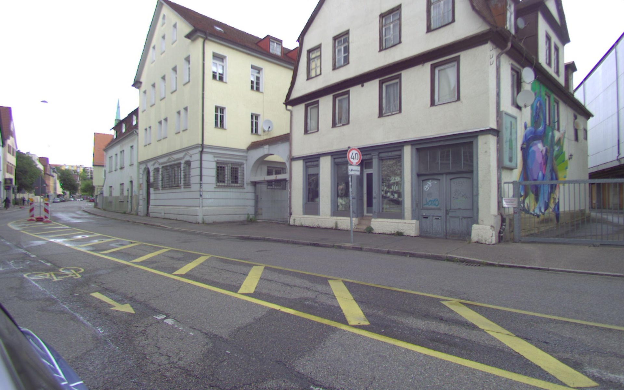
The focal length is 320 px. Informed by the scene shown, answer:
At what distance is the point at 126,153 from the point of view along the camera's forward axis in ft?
101

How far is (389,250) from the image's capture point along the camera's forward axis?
31.5 ft

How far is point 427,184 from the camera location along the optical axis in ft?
40.4

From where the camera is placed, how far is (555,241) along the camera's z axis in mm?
10253

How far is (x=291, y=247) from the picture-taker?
10591mm

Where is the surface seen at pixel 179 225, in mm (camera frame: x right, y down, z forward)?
(-7400, 1754, 18839)

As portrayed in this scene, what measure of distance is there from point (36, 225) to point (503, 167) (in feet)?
78.2

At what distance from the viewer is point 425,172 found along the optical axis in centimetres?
1223

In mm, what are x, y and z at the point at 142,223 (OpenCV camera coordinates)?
(-10199, 1790, 20070)

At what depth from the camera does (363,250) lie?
33.5ft

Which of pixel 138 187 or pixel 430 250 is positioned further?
pixel 138 187

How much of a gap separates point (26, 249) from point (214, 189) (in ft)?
34.2

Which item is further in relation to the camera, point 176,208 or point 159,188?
point 159,188

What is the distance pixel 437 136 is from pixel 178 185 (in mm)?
16797

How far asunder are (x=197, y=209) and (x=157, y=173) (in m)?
8.15

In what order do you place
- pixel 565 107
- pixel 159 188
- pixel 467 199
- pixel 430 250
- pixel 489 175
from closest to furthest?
pixel 430 250 → pixel 489 175 → pixel 467 199 → pixel 565 107 → pixel 159 188

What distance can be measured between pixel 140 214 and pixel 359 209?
20281 mm

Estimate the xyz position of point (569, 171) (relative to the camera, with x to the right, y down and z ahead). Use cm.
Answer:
(1385, -116, 1711)

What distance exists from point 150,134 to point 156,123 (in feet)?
4.42

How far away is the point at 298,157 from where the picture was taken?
1711 centimetres

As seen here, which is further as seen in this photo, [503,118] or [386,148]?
[386,148]

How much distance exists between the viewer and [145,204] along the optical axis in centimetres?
2695

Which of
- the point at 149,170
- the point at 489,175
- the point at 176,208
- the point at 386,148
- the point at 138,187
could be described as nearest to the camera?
the point at 489,175
